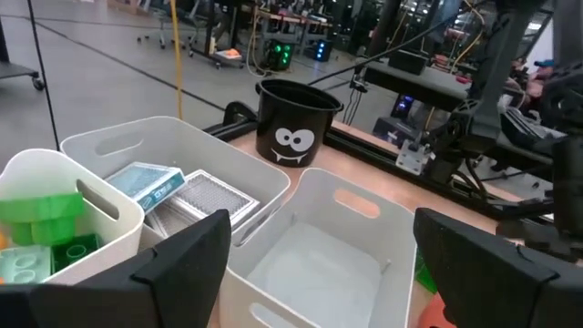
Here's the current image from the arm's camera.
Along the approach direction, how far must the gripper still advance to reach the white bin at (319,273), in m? Around 0.166m forward.
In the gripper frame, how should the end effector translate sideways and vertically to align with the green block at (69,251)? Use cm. The in-plane displacement from the gripper axis to the green block at (69,251) amounts to 19.4cm to the left and 9.1cm down.
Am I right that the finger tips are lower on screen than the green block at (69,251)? No.
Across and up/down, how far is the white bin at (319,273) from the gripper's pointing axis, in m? In the gripper's frame, pointing the fingers straight at the white bin at (319,273) calls for a shift of 0.017m to the right and 0.163m down.
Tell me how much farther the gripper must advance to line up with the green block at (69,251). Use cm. 10.3cm.
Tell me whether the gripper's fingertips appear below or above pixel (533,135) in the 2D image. The gripper's fingertips appear below pixel (533,135) in the 2D image.
